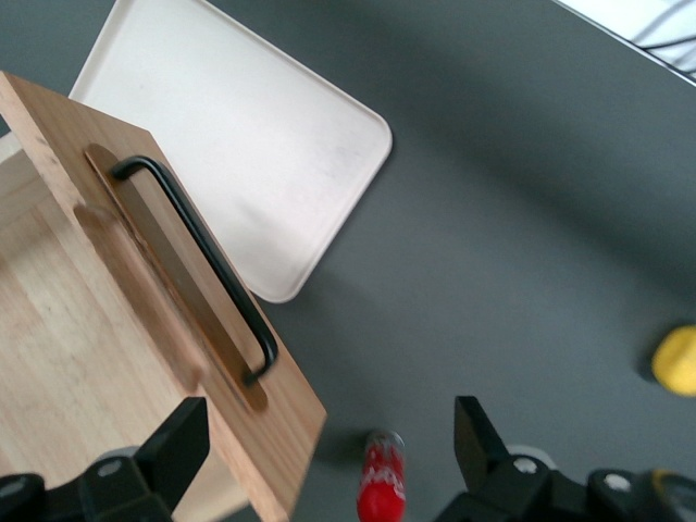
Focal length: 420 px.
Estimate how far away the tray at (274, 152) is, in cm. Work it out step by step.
Physical size ~ 38.0 cm
Edges: (90, 55), (343, 221)
Size in pixels = sqrt((343 - 90)**2 + (221 - 55)**2) = 303 px
Distance = focal length * physical size / size in pixels = 420 * 38.0 / 303 = 52.7 cm
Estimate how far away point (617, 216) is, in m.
0.49
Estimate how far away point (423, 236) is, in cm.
51.3
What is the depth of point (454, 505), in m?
0.07
